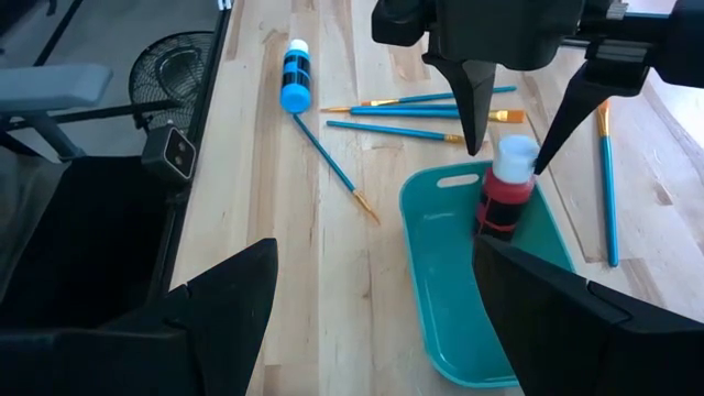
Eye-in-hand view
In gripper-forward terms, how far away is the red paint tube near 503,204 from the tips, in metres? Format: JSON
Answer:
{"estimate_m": 0.132}
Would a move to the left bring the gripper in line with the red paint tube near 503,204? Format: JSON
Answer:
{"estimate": false}
